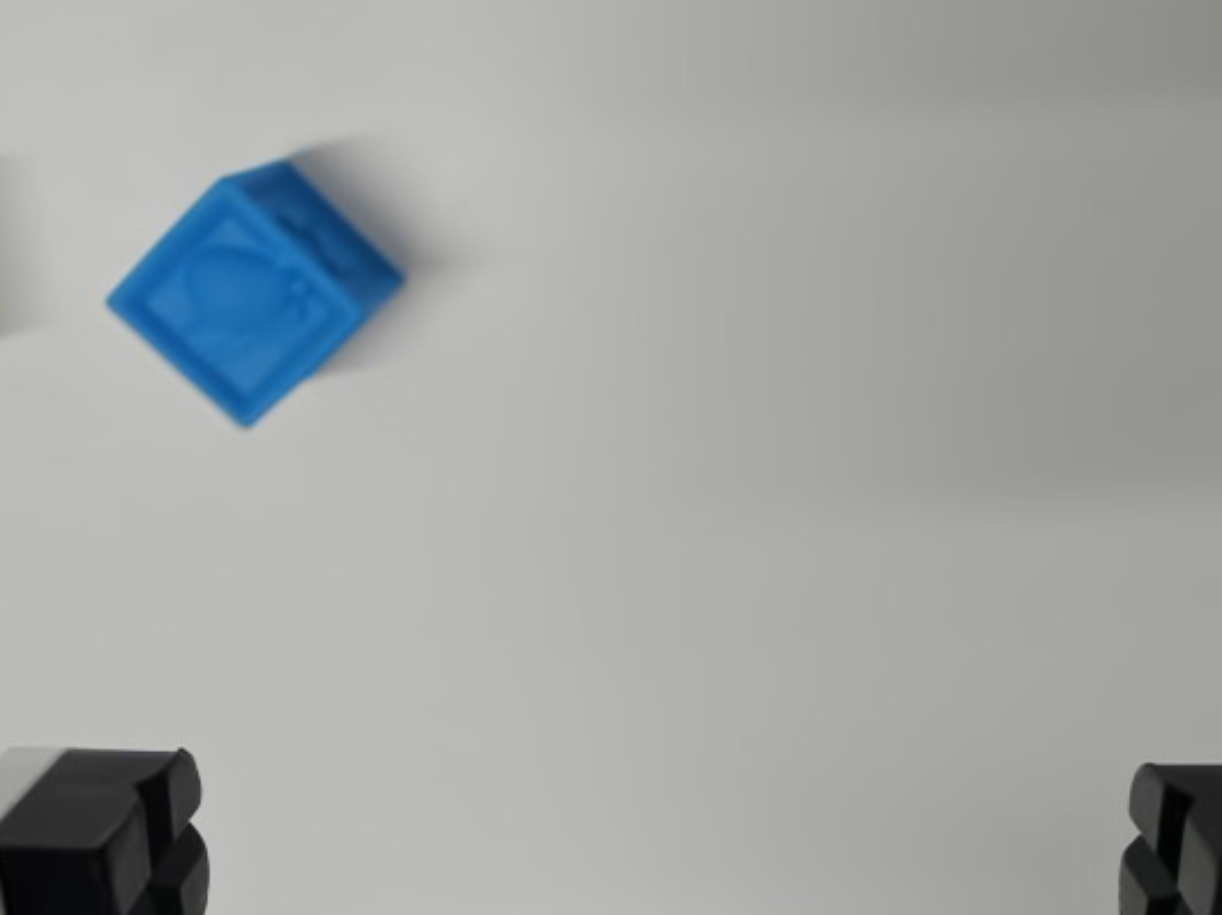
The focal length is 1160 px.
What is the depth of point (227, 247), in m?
0.336
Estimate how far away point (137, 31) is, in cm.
36.4
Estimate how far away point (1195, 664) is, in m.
0.433
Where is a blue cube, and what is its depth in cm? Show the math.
Location: (263, 280)
Edges: (176, 366), (333, 209)
Size in the image = sqrt((333 - 176)**2 + (366 - 209)**2) = 222 px
True size ~ 6.9 cm
Depth = focal length * true size / size in the image = 1160 * 6.9 / 222 = 36.1 cm
